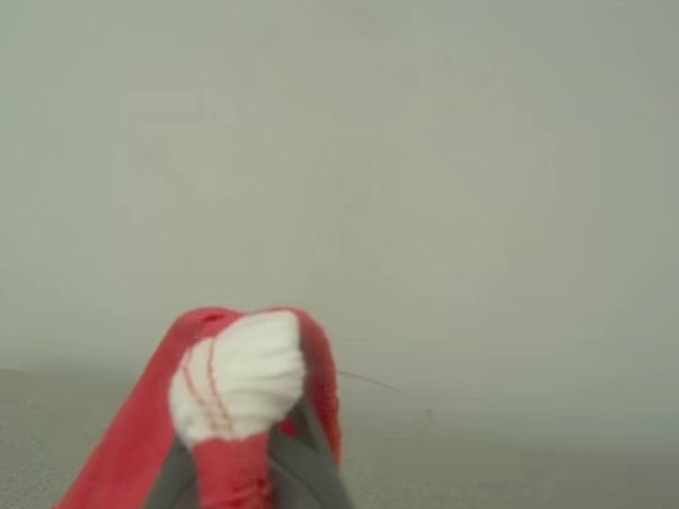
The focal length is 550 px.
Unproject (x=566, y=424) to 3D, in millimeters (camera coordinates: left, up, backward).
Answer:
(-194, -147, -488)

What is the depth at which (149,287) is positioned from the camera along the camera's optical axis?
52.2 centimetres

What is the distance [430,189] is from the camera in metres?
0.44

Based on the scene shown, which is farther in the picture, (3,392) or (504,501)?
(3,392)

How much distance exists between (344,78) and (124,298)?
0.30m

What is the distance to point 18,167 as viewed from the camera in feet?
1.64

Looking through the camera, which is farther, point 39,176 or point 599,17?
point 39,176

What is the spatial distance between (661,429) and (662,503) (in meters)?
0.18

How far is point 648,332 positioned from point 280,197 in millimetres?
303

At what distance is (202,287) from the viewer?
1.674 feet

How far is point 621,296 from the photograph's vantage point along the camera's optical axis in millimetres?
439

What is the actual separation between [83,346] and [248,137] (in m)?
0.31

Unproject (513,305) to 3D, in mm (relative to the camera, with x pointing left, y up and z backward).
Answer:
(-137, -42, -459)

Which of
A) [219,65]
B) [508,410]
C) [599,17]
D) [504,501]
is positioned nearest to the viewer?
[504,501]

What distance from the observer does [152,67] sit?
44.2cm

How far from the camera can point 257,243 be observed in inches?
18.97

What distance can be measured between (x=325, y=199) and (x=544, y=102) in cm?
16.8

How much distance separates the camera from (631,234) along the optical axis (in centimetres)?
42.1

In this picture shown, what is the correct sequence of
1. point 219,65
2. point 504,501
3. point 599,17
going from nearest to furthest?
1. point 504,501
2. point 599,17
3. point 219,65

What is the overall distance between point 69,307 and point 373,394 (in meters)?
0.33

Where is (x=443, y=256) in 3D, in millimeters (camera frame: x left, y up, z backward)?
(-82, -2, -455)

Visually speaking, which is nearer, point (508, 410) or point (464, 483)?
point (464, 483)

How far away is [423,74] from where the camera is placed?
16.03 inches
